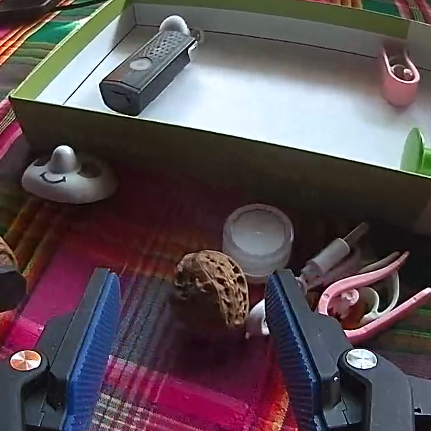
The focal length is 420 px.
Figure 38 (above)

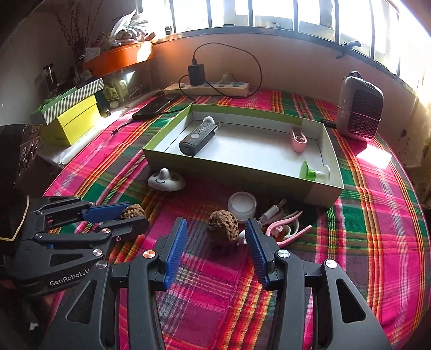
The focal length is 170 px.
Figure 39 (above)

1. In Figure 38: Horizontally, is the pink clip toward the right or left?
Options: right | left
right
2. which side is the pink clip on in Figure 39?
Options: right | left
right
